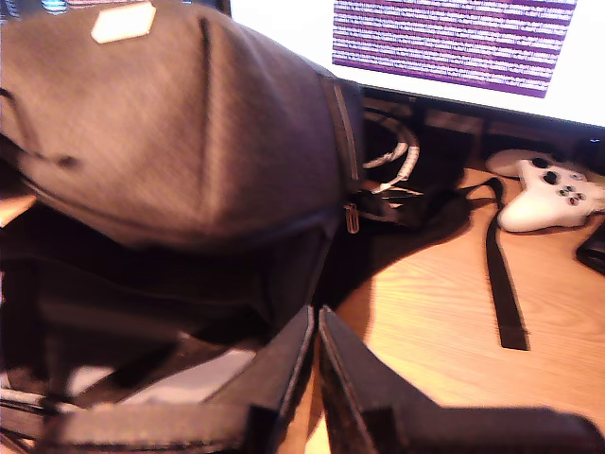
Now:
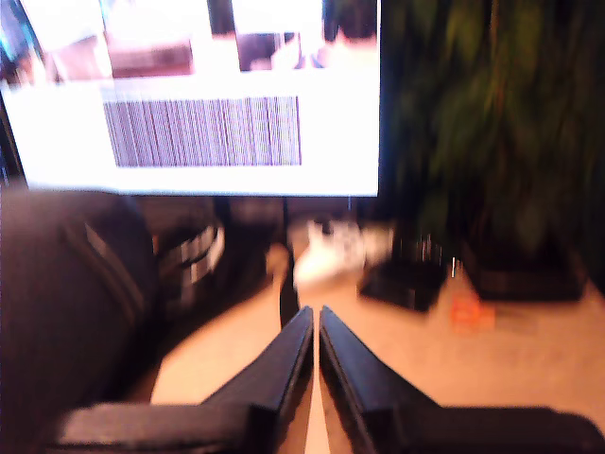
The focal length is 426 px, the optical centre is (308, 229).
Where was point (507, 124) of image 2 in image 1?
out of view
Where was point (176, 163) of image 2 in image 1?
[396, 68]
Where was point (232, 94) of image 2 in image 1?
out of view
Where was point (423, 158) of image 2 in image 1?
out of view
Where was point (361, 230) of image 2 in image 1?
[587, 179]
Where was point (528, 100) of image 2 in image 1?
out of view
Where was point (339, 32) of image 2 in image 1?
out of view
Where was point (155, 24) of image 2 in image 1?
out of view
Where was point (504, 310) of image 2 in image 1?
out of view
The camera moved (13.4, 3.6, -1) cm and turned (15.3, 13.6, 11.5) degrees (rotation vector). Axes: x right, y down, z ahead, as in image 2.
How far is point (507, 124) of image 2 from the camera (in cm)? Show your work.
In image 1: out of view, so can't triangulate
Depth ≈ 50.5 cm
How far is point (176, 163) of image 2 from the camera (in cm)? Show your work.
In image 1: (396, 68)
Lens distortion: small
Without the rotation = (396, 68) rotated by (-15.3, -13.6, -11.5) degrees = (271, 186)
Disparity in x = 271 - 176 = 95 px
Pixels from centre = 271 - 308 = -37 px
Depth = (focal length * move right - pixels from centre * move ahead) / disparity = (426 * 13.4 - (-37) * (-1)) / 95 = (5708.4 - 37) / 95 = 5671.4 / 95 = 59.7 cm
